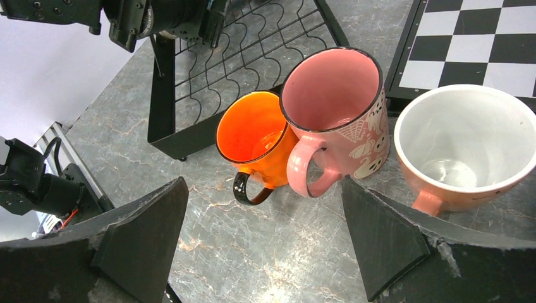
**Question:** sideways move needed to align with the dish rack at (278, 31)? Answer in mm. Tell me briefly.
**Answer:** It comes to 20 mm right.

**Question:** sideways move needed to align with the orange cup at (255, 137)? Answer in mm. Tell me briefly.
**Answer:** It comes to 12 mm left.

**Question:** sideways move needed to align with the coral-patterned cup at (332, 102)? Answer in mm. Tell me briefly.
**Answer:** It comes to 72 mm right.

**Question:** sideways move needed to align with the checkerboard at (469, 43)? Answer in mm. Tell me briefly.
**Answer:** It comes to 209 mm right.

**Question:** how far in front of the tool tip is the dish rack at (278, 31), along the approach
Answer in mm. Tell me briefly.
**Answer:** Something like 346 mm.

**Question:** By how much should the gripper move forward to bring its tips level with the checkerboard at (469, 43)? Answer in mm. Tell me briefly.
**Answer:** 179 mm forward.

